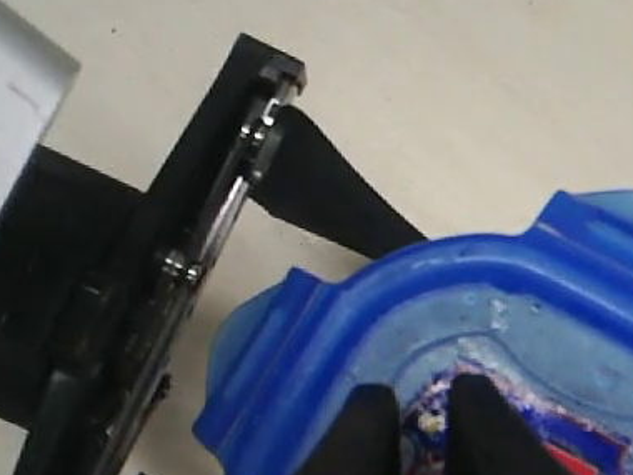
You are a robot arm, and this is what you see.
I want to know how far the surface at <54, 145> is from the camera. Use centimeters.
33.9

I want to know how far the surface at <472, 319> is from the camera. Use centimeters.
12.8

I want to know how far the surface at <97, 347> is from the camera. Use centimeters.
14.7

